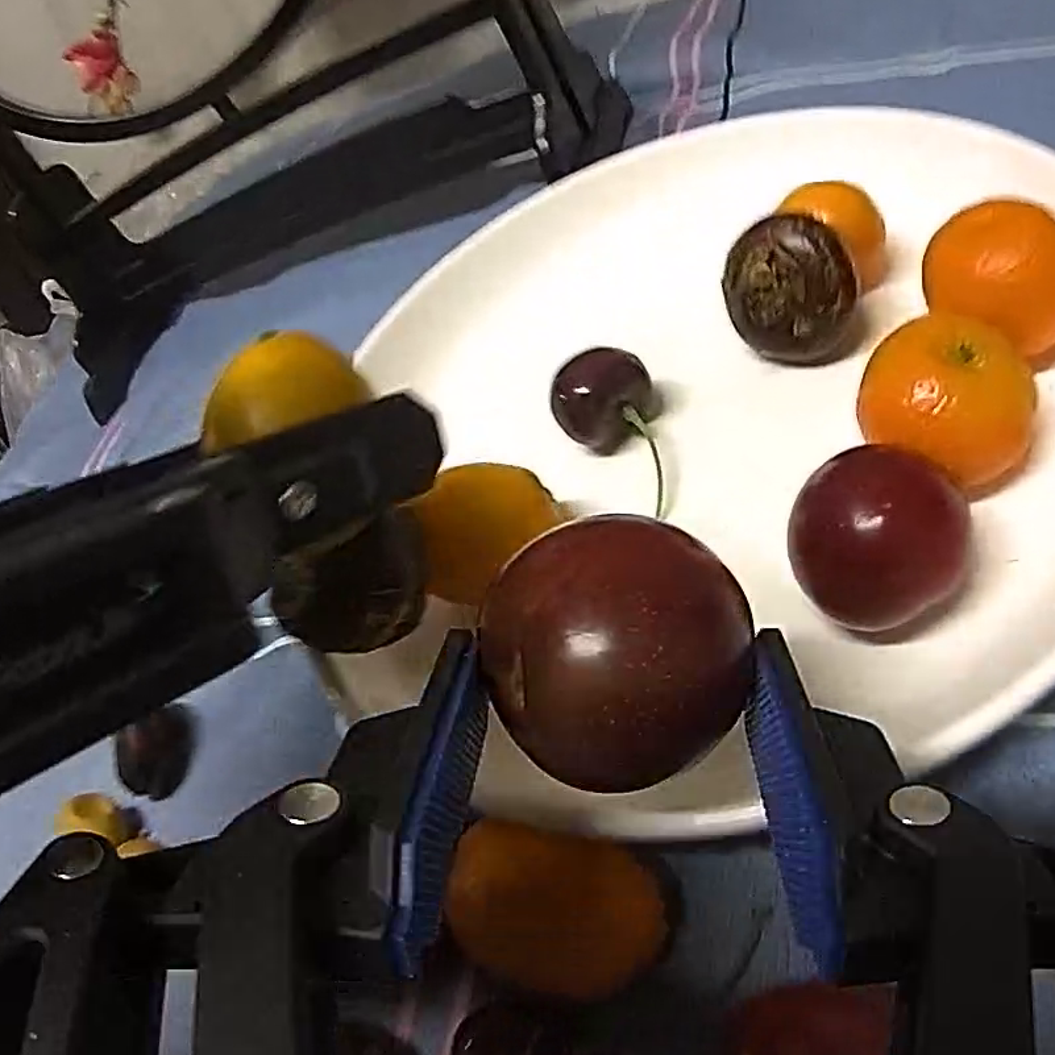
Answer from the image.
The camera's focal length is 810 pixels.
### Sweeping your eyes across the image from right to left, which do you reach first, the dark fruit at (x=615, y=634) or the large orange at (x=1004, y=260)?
the large orange

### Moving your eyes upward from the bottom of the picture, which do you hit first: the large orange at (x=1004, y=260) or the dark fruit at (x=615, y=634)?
the dark fruit

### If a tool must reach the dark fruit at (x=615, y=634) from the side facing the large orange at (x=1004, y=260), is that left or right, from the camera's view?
right

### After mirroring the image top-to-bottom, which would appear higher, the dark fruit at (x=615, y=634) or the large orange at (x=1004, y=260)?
the dark fruit

